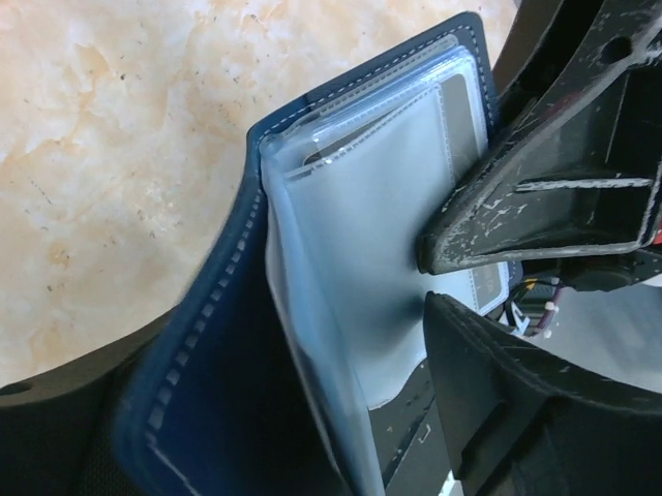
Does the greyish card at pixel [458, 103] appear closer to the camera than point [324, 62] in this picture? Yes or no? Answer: yes
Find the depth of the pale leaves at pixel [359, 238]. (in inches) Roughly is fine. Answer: The pale leaves at pixel [359, 238] sits about 5 in away.
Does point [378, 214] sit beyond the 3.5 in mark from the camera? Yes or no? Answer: yes
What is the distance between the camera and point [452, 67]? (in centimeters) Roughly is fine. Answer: Roughly 12 cm.
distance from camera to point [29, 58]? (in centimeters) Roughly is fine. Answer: 23 cm from the camera.
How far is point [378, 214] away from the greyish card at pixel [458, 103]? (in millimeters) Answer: Somewhere around 38 mm.
